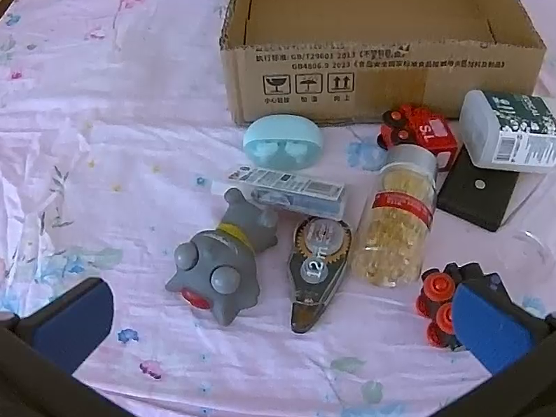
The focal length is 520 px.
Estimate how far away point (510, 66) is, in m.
0.376
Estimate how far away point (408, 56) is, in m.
0.371
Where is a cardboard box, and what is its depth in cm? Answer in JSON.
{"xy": [350, 22], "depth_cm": 50.1}
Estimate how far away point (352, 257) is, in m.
0.341
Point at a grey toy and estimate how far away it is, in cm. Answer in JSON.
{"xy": [218, 275], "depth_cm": 29.5}
